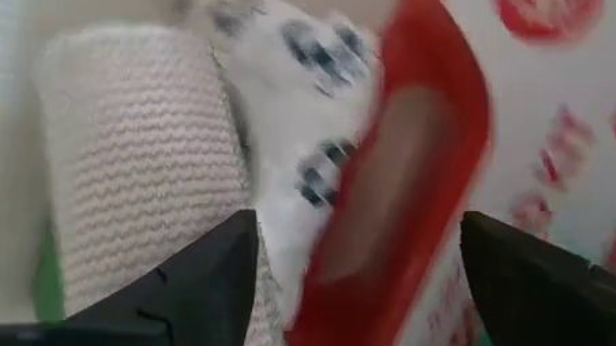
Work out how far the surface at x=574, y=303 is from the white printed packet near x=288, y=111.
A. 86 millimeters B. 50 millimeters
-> A
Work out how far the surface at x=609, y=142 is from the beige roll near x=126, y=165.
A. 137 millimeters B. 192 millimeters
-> A
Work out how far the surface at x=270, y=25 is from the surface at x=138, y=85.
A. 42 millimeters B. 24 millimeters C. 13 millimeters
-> A
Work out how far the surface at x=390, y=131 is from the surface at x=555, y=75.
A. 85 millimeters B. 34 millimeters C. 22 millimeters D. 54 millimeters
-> D
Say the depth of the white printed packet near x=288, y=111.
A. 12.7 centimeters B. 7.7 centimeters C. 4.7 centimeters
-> A
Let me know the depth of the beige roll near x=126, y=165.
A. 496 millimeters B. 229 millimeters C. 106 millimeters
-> C
